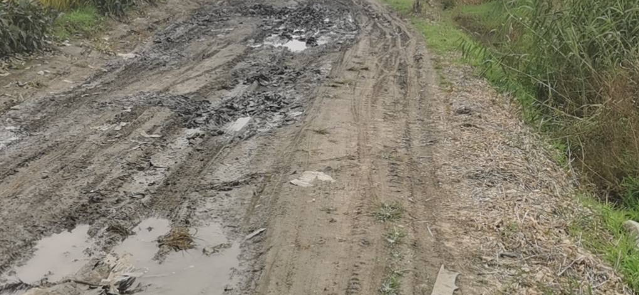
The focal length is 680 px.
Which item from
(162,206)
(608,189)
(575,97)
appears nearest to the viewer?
(162,206)

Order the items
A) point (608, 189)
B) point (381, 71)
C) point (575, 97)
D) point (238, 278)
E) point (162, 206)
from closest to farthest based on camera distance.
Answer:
point (238, 278) → point (162, 206) → point (608, 189) → point (575, 97) → point (381, 71)

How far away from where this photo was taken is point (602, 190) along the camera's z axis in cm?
579

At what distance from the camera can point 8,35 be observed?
8.89 m

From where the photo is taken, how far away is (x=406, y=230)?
14.4 feet

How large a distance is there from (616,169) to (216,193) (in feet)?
11.1

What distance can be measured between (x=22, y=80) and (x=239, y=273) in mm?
5441

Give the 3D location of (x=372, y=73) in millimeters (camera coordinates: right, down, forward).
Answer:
(686, -977, 9020)

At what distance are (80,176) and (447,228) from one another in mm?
2772

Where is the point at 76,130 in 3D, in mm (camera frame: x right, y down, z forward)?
(-2301, -165, 6226)

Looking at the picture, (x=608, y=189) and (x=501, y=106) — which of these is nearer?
(x=608, y=189)

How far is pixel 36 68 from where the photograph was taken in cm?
859

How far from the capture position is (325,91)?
794 cm

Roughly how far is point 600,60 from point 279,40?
5.65 m

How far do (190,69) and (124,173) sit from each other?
402 centimetres

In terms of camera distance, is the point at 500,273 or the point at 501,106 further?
the point at 501,106

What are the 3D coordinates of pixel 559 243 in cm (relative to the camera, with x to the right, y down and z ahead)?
(147, 59, 430)

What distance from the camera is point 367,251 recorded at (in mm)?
4085

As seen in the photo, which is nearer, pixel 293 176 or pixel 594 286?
pixel 594 286

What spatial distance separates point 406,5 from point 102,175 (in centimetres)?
1191

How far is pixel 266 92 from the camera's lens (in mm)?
7945

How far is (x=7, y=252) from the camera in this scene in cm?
389

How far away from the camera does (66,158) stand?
17.9 ft
